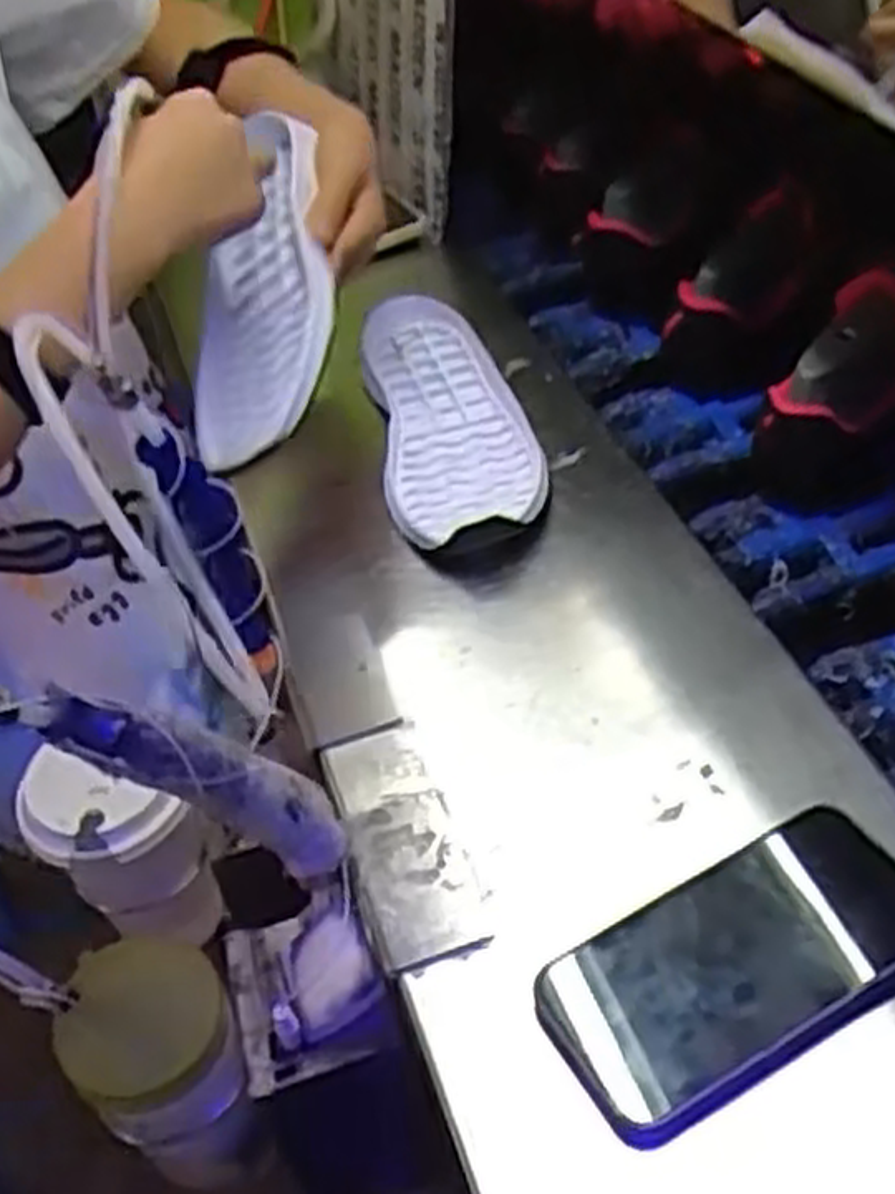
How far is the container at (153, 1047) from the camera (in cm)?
59.4
